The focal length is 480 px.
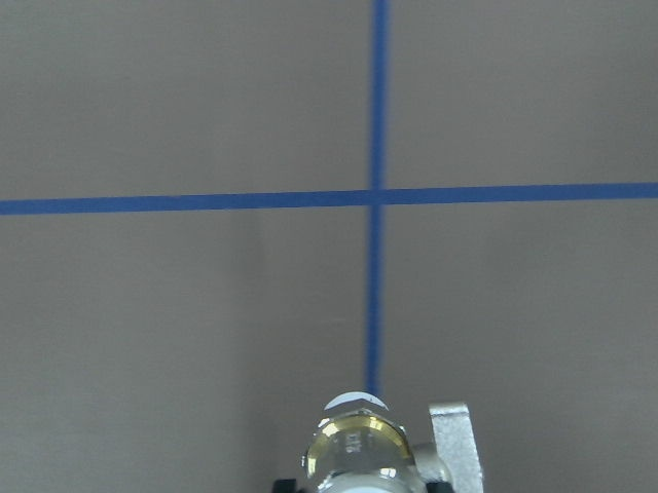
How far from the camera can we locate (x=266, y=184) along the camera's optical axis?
31.4cm

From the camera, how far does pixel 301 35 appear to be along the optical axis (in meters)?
0.303

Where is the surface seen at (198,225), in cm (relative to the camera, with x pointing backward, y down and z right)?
(-32.0, -1.6, -8.7)

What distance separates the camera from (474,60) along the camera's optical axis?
0.986 ft

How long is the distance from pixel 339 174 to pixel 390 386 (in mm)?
148

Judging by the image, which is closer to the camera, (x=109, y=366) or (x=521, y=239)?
(x=521, y=239)

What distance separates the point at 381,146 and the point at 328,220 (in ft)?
0.194

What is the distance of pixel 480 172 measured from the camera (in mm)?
308

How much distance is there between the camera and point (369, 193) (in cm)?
31.2

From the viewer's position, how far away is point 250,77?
307mm

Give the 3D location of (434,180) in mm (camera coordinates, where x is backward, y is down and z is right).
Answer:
(-310, -44, 68)

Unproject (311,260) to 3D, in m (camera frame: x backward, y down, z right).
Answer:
(-0.319, 0.008, -0.012)

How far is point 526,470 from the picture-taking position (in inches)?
12.95

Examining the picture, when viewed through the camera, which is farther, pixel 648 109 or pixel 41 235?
pixel 41 235

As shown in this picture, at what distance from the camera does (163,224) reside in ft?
1.051

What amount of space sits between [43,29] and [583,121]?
1.157ft

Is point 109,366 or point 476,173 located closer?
point 476,173

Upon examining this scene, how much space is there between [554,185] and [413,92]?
0.356ft

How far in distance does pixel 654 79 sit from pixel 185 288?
331 millimetres

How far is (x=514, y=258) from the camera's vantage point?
0.313 meters

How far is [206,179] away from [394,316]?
15.5cm
